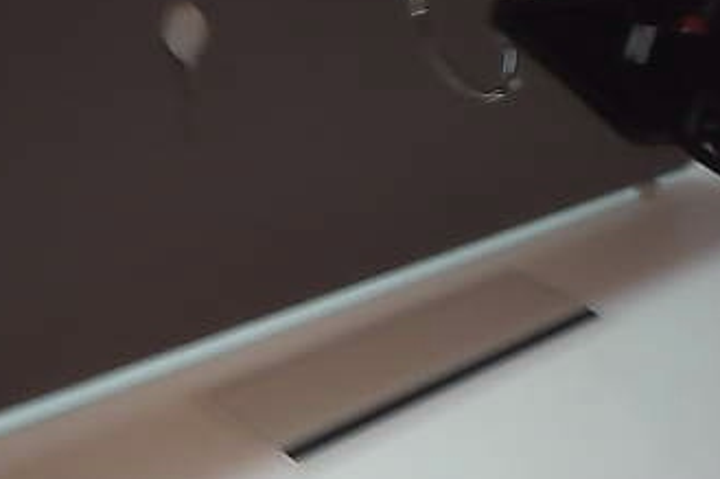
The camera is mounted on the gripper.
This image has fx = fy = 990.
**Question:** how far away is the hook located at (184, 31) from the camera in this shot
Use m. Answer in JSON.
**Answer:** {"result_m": 0.611}

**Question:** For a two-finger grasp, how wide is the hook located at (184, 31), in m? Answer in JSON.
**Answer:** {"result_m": 0.037}

